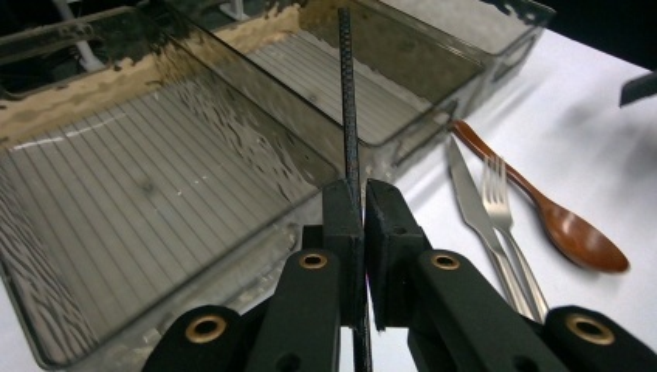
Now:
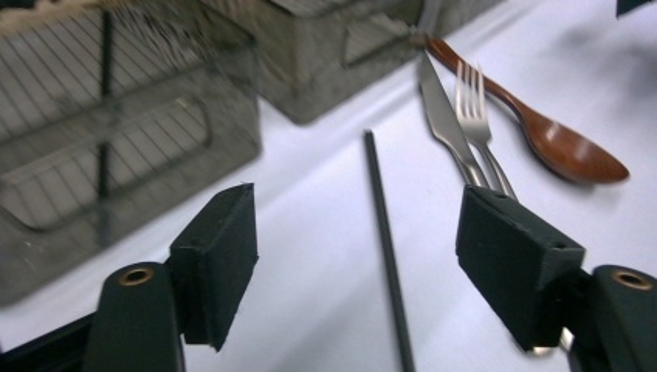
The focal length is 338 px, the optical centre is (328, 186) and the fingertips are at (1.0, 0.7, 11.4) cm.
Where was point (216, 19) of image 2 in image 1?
[300, 145]
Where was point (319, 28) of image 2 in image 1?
[383, 149]
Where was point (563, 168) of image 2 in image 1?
[575, 257]
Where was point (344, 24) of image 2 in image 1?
[401, 139]
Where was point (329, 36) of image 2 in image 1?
[388, 150]
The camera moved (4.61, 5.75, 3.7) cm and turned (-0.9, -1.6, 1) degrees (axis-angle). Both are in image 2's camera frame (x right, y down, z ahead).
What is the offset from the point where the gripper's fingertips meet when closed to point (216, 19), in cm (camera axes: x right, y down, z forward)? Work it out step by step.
Match in image 1: (300, 145)
Lens distortion: small
With the camera's turn undone = (300, 145) rotated by (0.9, 1.6, -1) degrees = (309, 140)
Disparity in y = 140 - 19 = 121 px
Pixels from centre = 140 - 186 = -46 px
Depth = (focal length · move down - pixels from centre · move ahead) / disparity = (338 · 5.75 - (-46) · 3.7) / 121 = (1943.5 - (-170.2)) / 121 = 2113.7 / 121 = 17.5 cm
Right of the camera ≈ -5.9 cm
Down from the camera ≈ -8.8 cm
From the fingertips = (right, down, depth) - fingertips = (-5.9, -8.8, 17.5) - (1.0, 0.7, 11.4) = (-6.9, -9.5, 6.1) cm
Is that point where the fingertips would close? no
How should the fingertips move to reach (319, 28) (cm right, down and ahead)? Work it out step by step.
Match in image 1: (383, 149)
Lens distortion: small
With the camera's turn undone = (383, 149) rotated by (0.9, 1.6, -1) degrees = (392, 142)
Disparity in y = 142 - 28 = 114 px
Pixels from centre = 142 - 186 = -44 px
Depth = (focal length · move down - pixels from centre · move ahead) / disparity = (338 · 5.75 - (-44) · 3.7) / 114 = (1943.5 - (-162.8)) / 114 = 2106.3 / 114 = 18.5 cm
Right of the camera = (x - centre x) · depth / focal length = (319 - 328) · 18.5 / 338 = -0.5 cm
Down from the camera = (y - centre y) · depth / focal length = (28 - 186) · 18.5 / 338 = -8.6 cm
From the fingertips = (right, down, depth) - fingertips = (-0.5, -8.6, 18.5) - (1.0, 0.7, 11.4) = (-1.5, -9.3, 7.1) cm
Is that point where the fingertips would close? no
